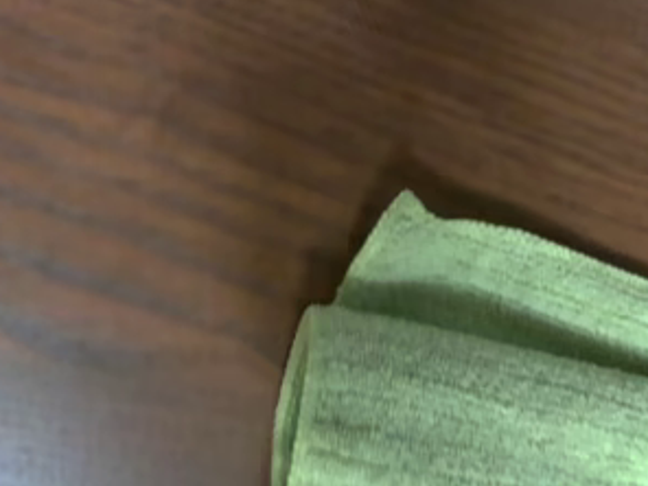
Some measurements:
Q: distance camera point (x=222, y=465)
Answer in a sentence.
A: The depth is 0.204 m.
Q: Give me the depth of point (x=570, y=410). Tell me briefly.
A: Close to 0.198 m.
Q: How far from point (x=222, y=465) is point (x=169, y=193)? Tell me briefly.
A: Looks like 0.079 m.
